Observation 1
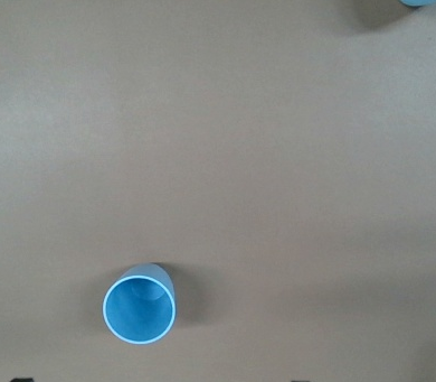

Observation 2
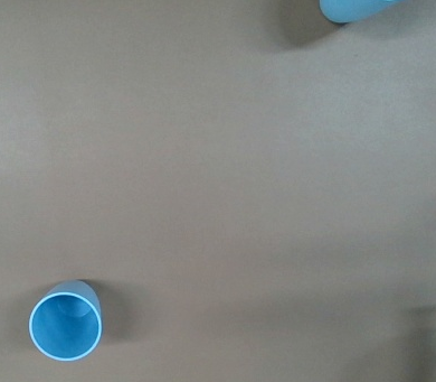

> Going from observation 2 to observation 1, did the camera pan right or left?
left
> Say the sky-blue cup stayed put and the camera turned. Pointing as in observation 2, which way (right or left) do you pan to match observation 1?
left
